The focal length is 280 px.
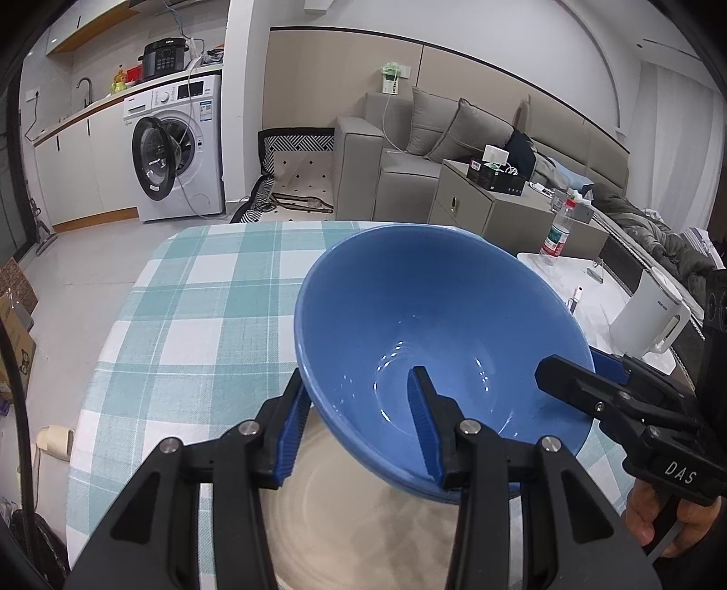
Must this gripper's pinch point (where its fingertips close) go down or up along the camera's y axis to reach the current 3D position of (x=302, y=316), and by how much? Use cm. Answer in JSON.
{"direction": "up", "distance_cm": 2.9}

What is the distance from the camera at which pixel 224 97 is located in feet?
3.305

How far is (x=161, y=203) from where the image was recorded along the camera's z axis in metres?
1.268

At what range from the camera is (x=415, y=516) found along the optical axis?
0.573 ft

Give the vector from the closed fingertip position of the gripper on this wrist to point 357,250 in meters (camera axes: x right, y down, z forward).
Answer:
(-0.002, -0.065, 0.032)

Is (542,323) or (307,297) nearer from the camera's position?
(307,297)

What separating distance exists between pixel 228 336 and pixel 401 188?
3.915 ft

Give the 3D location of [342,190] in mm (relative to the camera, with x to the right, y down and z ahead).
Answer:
(-92, -537, 1269)

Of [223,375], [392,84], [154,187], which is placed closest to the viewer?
[223,375]

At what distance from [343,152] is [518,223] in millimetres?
813

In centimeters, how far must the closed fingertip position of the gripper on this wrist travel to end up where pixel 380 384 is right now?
4.0

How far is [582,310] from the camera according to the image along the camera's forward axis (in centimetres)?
59.4

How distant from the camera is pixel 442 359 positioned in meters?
0.190

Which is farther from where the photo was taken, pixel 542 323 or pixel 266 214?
pixel 266 214

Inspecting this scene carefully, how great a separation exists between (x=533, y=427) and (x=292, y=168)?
2093 mm

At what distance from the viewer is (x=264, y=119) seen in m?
1.552

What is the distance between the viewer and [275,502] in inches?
6.70

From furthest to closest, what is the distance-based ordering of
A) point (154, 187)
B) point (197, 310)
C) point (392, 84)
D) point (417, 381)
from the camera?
point (392, 84)
point (154, 187)
point (197, 310)
point (417, 381)

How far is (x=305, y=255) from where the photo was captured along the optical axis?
17.67 inches

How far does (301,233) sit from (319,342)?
0.415m

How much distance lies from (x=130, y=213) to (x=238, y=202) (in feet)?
2.877

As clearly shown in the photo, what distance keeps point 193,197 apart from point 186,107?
540mm

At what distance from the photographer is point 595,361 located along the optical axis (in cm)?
13.2

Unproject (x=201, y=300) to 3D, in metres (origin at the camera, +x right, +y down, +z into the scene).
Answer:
(-0.225, -0.001, 0.345)

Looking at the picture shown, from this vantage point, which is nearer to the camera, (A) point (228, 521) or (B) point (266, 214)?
(A) point (228, 521)

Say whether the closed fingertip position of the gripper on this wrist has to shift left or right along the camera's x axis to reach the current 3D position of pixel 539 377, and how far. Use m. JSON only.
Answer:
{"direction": "right", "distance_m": 0.091}

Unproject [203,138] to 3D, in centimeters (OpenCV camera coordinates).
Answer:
(-83.3, -85.9, 110.8)
